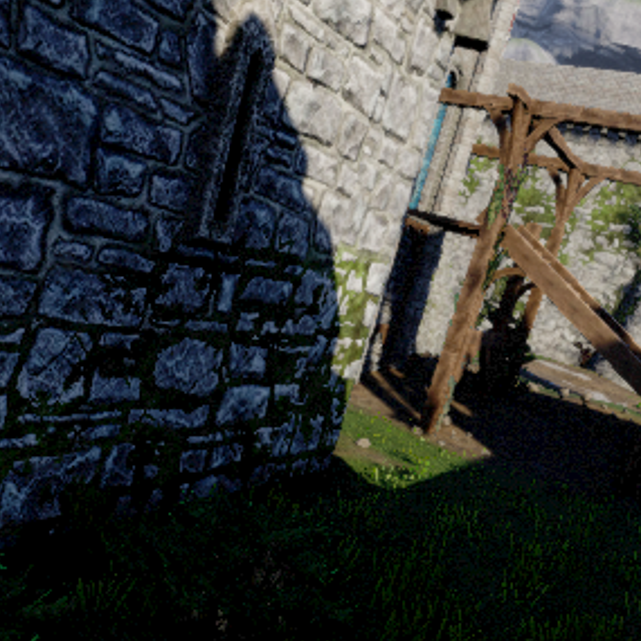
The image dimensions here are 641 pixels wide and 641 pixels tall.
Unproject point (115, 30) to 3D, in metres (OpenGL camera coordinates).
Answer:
(-1.75, 2.41, -6.47)

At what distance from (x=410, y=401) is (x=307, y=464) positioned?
8857 mm

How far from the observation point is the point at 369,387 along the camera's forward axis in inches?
803

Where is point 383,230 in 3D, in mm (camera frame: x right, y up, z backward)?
(964, 1338, -11560)

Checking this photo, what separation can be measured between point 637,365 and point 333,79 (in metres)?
10.8

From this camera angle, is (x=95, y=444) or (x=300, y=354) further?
(x=300, y=354)

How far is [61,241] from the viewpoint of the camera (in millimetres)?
6508

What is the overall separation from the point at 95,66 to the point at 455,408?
51.7 feet

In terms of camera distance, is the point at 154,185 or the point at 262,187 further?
the point at 262,187

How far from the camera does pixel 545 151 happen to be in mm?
44681

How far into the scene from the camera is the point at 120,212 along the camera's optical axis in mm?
6992

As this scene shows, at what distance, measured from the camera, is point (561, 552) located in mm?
10451

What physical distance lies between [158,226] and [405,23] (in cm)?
505

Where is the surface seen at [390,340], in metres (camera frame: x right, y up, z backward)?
(2.13, -0.73, -22.52)

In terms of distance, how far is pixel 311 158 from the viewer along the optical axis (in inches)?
370

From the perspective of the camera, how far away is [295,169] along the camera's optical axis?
30.1ft

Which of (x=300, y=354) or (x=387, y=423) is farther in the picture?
(x=387, y=423)

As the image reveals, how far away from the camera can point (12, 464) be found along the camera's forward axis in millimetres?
6623

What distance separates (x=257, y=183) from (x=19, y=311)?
334cm

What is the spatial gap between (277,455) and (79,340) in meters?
4.57

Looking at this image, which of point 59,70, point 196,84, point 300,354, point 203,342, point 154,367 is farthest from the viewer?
point 300,354

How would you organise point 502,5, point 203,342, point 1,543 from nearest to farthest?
1. point 1,543
2. point 203,342
3. point 502,5

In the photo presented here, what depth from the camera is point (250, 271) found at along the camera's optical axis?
896 cm
